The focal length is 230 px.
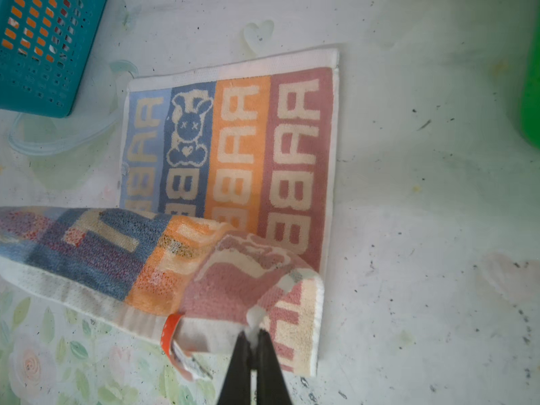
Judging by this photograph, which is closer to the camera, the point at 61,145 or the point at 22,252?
the point at 22,252

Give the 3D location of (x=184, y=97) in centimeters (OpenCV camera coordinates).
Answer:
(-10.1, -11.4, 26.4)

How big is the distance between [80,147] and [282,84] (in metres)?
0.289

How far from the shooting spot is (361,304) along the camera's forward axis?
200mm

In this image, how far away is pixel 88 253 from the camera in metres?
0.143

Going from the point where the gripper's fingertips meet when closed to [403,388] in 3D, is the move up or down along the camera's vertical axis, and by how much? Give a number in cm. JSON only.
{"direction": "down", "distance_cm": 8.8}

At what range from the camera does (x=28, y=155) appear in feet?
1.091

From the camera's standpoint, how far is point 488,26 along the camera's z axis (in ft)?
0.644

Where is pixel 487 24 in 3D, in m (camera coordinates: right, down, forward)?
(0.167, -0.129, 0.197)

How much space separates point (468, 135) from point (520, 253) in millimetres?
89

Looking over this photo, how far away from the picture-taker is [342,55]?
222 millimetres

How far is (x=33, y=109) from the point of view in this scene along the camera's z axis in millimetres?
268

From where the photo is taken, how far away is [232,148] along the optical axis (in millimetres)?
243

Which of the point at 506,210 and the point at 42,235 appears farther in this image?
the point at 506,210

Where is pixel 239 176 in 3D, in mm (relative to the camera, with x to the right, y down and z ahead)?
(-34, -24, 238)

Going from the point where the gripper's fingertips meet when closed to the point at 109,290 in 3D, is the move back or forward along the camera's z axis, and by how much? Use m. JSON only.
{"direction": "forward", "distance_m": 0.046}

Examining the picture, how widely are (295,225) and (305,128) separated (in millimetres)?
87

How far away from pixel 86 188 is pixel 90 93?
12.5 centimetres

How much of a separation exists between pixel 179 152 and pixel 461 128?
26.5cm

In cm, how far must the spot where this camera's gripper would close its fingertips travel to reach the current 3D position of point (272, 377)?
2.9

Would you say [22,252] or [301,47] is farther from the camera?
[301,47]

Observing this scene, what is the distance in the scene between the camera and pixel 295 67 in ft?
0.762

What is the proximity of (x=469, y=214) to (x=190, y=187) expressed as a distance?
255 millimetres

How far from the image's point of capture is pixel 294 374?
0.680 ft

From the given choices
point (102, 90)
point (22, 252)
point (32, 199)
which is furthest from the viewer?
point (32, 199)

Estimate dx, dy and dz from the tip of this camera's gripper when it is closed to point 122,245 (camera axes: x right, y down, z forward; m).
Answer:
(-0.098, -0.026, 0.062)

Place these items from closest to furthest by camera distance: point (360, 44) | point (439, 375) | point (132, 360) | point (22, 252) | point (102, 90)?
point (22, 252), point (439, 375), point (360, 44), point (132, 360), point (102, 90)
